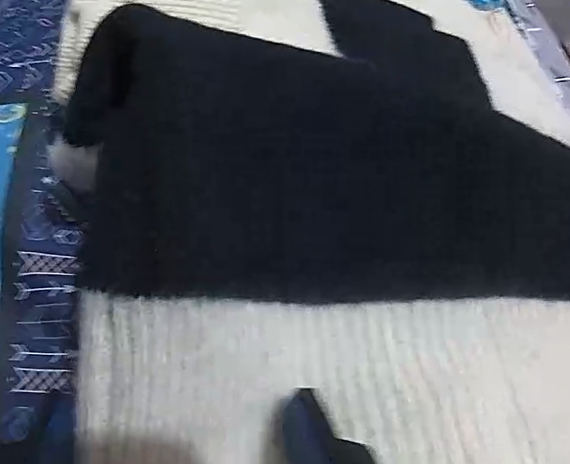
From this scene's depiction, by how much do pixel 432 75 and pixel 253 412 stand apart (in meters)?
0.194

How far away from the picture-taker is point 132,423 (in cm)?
10.4

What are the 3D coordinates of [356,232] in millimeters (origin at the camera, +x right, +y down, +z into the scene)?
(20, 0, 136)

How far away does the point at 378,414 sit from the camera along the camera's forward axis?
0.122 metres

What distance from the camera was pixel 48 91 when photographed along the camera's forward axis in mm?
179

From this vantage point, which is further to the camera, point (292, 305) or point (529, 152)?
point (529, 152)

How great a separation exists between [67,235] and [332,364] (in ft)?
0.313

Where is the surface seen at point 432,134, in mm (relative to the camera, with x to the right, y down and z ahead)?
(48, -31, 150)

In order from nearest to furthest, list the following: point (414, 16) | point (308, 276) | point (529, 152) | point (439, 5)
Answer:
point (308, 276) → point (529, 152) → point (414, 16) → point (439, 5)

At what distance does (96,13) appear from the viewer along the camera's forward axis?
0.524 ft

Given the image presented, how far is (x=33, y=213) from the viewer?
15.2 centimetres

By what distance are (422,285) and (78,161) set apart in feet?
0.370

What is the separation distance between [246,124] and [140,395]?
0.074 meters

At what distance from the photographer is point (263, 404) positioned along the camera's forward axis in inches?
4.51

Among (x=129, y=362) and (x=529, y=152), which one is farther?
(x=529, y=152)

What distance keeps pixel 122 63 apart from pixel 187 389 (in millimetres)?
91

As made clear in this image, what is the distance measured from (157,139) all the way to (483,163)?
4.14 inches

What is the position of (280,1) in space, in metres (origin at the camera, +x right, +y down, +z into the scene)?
(0.002, -0.106, 0.209)

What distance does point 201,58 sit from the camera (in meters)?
0.130

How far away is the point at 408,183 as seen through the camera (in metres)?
0.144

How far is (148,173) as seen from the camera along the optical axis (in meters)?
0.117

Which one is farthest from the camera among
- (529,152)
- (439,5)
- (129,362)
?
(439,5)

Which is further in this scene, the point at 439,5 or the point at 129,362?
the point at 439,5
